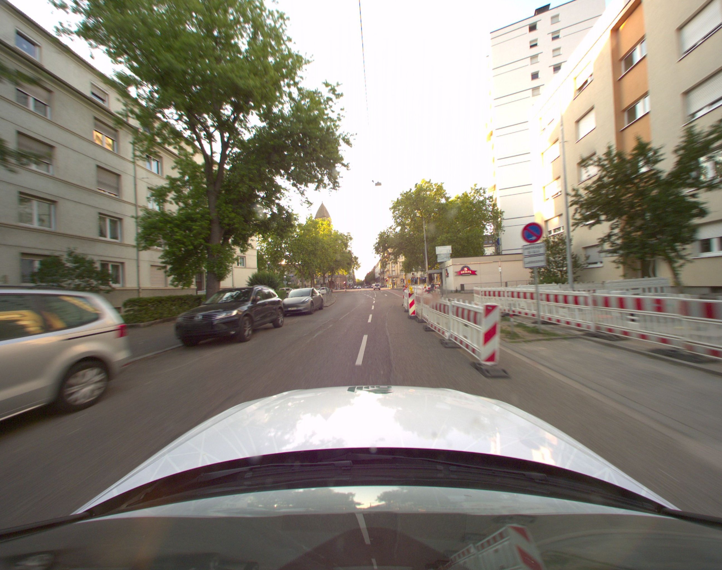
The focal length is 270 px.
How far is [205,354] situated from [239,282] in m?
36.0

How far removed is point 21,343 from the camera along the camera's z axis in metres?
3.09

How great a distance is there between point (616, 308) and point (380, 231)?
4988cm

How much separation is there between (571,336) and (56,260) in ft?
68.2

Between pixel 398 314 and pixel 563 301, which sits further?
pixel 398 314

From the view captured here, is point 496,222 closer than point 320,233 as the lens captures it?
Yes

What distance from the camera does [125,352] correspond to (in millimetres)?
4318

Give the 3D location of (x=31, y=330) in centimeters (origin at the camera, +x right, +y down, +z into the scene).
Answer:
(-425, 59, 343)

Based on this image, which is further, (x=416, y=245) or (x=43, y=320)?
(x=416, y=245)

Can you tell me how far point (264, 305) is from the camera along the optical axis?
9456mm

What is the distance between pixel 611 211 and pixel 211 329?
1423 cm

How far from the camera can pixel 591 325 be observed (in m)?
6.82

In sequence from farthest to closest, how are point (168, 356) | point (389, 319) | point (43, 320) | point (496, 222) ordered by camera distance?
point (496, 222), point (389, 319), point (168, 356), point (43, 320)

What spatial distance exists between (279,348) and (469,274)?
30.9m

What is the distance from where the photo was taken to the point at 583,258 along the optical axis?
699 inches

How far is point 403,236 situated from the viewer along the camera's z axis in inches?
1687

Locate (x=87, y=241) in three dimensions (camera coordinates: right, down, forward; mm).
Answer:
(-16815, -2471, 16282)

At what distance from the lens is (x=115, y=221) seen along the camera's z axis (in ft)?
60.1

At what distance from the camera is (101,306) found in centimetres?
421

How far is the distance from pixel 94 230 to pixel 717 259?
31090 millimetres

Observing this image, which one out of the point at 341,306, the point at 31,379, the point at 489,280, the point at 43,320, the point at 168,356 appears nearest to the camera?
the point at 31,379

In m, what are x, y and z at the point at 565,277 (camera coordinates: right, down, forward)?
(13.14, -0.39, 17.83)

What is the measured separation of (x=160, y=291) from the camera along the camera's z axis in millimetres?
21573
